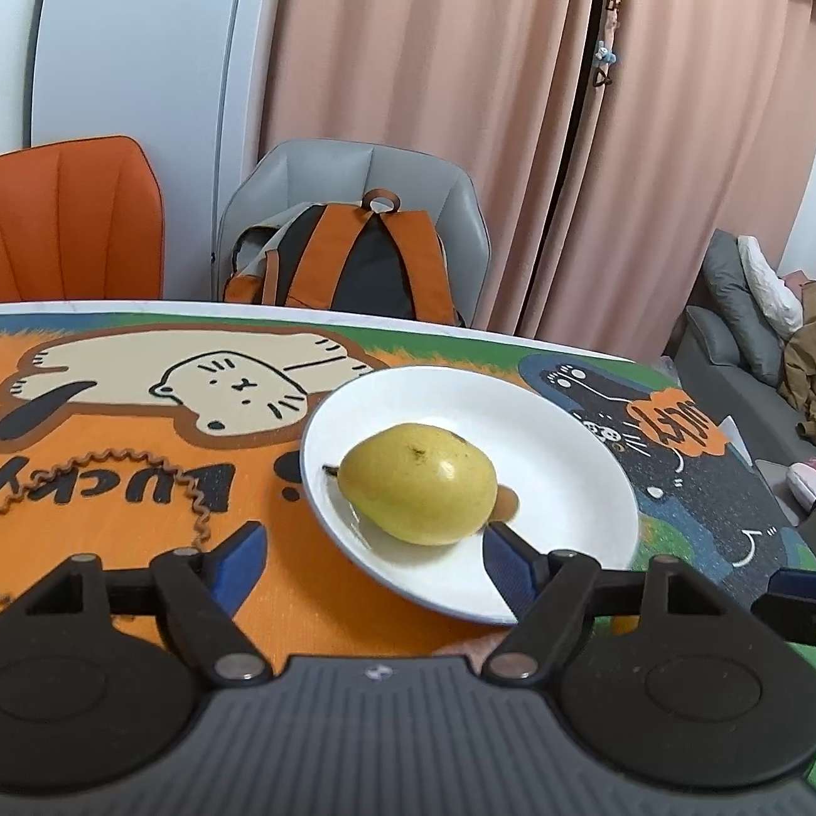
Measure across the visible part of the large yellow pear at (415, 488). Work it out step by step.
True size ≈ 5.8 cm
Edges: (386, 532), (452, 433)
Size in pixels = √((452 − 386)² + (532 − 433)²) = 119 px
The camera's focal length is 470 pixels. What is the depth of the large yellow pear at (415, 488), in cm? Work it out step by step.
Depth = focal length × true size / size in pixels = 470 × 5.8 / 119 = 22.9 cm
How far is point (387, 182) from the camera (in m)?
0.779
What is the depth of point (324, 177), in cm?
76.6
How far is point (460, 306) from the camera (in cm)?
77.2
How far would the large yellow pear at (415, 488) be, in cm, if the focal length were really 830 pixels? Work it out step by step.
Depth = focal length × true size / size in pixels = 830 × 5.8 / 119 = 40.5 cm
